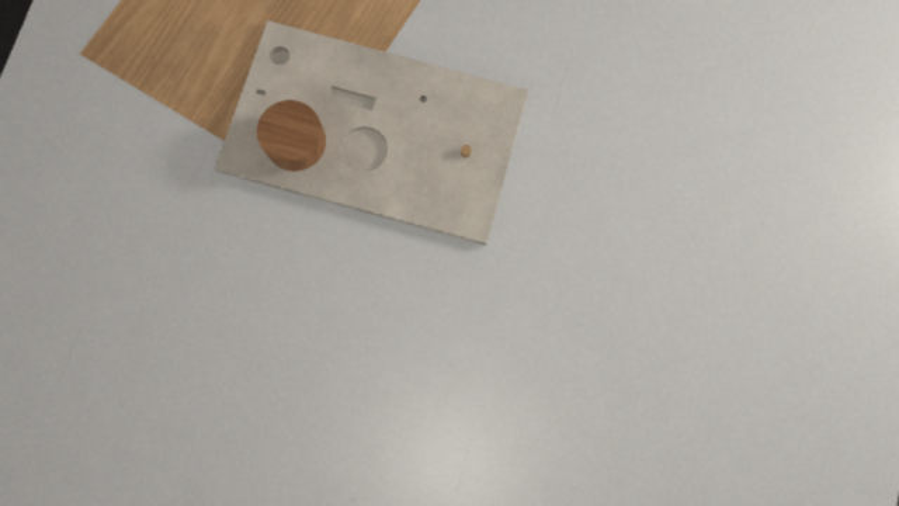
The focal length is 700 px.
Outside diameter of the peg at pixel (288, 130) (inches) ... 1.8
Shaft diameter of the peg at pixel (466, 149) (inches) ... 0.3
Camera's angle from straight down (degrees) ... 11
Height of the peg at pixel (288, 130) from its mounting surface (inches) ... 1.0
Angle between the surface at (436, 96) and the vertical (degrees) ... 90
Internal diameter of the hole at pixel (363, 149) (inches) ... 1.4
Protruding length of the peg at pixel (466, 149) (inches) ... 0.3
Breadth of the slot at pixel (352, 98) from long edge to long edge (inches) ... 0.4
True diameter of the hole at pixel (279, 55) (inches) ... 0.6
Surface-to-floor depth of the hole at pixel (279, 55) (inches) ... 0.3
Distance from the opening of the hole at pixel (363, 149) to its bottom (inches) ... 0.2
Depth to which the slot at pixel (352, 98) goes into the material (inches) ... 0.2
